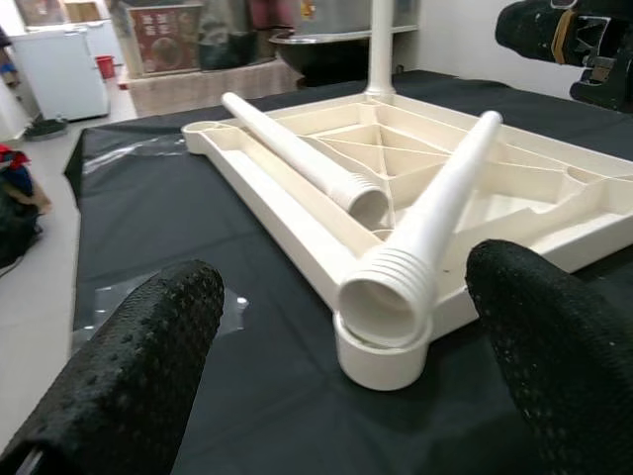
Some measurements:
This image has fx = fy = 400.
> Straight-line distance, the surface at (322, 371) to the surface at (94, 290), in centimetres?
21.9
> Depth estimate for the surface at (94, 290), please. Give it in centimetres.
34.2
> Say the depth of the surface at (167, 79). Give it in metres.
1.234
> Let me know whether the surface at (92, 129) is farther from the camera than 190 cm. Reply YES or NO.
NO
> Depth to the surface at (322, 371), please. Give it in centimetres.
25.3
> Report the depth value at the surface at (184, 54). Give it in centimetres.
124.7
